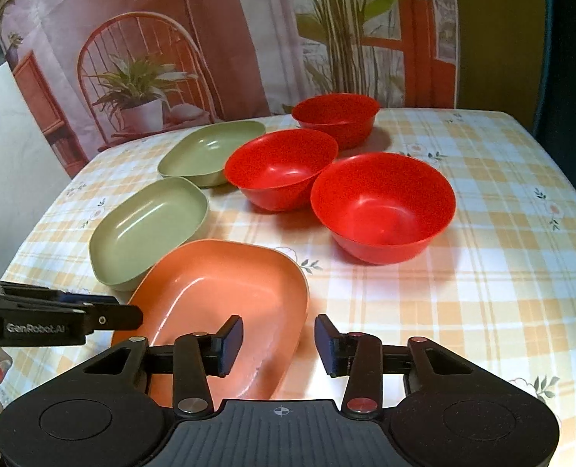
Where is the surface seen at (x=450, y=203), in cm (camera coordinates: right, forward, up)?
(13.0, 20.4, 2.6)

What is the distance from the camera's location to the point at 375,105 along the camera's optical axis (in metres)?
0.351

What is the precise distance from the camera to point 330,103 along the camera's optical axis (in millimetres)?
402

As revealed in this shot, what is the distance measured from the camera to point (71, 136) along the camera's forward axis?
723 mm

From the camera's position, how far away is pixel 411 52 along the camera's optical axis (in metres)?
0.424

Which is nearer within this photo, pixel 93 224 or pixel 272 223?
pixel 272 223

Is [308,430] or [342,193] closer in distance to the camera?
[308,430]

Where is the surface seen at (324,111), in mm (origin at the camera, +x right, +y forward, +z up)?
(56, 405, 184)

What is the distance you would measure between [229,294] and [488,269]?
223 mm

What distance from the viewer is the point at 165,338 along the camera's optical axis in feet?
0.641

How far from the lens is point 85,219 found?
0.392 meters

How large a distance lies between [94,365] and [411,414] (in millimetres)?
83

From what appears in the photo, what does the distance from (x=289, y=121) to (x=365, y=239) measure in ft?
0.991

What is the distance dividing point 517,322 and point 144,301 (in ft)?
0.972

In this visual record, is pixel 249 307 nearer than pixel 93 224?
Yes

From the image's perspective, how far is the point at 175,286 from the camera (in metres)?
0.221

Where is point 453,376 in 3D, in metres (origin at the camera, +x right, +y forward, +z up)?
(0.044, 0.060, -0.037)

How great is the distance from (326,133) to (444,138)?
196 mm

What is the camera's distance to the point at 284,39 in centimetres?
46.9

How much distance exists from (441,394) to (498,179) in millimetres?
336

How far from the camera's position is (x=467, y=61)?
1.303 ft

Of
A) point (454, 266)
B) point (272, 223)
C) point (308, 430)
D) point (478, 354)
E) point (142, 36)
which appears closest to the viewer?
point (308, 430)

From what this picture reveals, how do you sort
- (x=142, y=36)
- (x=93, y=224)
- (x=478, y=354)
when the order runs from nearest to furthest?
(x=478, y=354), (x=93, y=224), (x=142, y=36)
